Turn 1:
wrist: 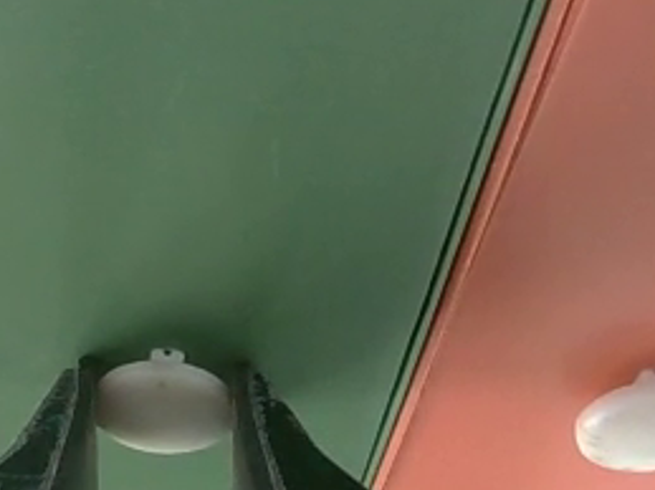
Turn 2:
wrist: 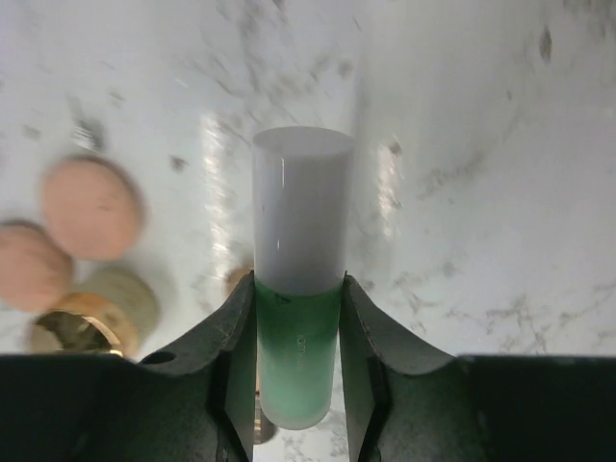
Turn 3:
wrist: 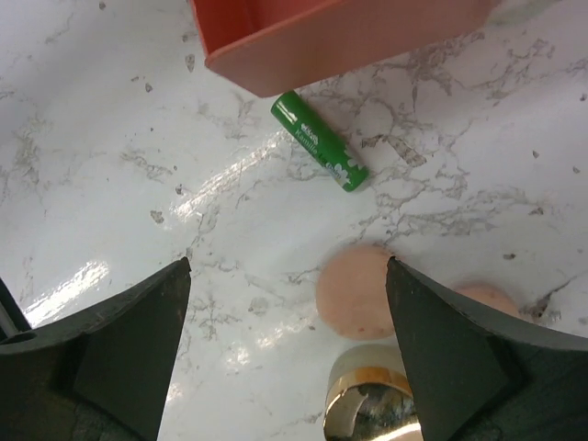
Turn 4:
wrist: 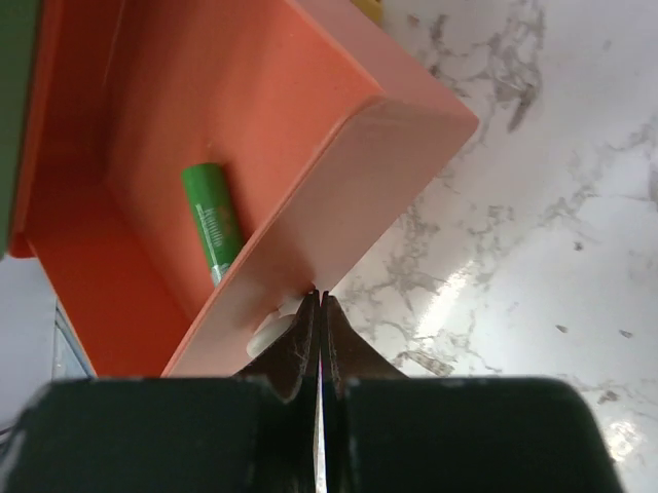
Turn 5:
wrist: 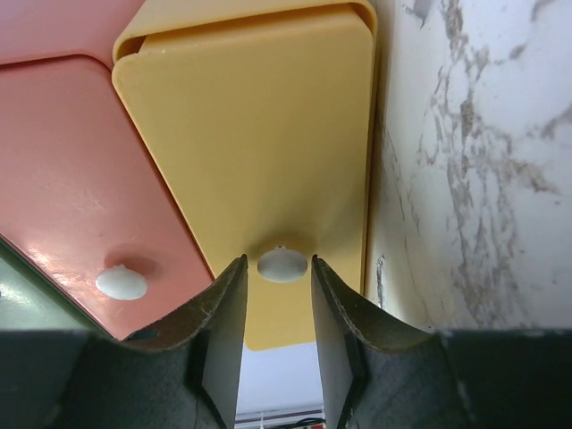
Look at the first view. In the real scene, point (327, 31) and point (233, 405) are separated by two inches, point to point.
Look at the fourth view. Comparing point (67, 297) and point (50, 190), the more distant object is point (50, 190).
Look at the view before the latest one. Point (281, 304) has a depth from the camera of five inches.
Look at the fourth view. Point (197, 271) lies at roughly nine inches from the camera.
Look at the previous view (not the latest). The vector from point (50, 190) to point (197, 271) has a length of four inches.
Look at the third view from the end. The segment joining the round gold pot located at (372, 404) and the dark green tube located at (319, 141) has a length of six inches.
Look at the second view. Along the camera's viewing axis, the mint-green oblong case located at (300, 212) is four inches out.
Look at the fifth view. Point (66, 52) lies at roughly four inches from the camera.
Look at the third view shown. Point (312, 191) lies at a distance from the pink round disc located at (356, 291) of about three inches.
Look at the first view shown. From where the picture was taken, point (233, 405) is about five inches away.
